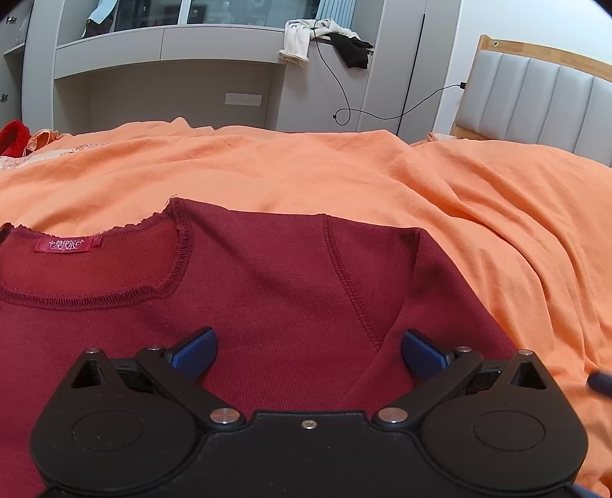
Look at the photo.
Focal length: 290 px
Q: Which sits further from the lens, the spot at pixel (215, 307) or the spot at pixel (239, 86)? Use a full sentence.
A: Of the spot at pixel (239, 86) and the spot at pixel (215, 307), the one farther from the camera is the spot at pixel (239, 86).
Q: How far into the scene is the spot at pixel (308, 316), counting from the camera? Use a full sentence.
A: In camera coordinates, the spot at pixel (308, 316) has a depth of 153 mm.
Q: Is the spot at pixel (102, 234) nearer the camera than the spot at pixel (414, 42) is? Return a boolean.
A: True
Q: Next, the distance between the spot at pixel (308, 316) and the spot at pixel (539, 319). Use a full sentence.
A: Taking depth into account, the spot at pixel (308, 316) and the spot at pixel (539, 319) are 189 mm apart.
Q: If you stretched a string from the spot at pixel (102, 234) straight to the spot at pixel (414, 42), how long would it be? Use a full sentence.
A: The spot at pixel (102, 234) and the spot at pixel (414, 42) sit about 1872 mm from each other.
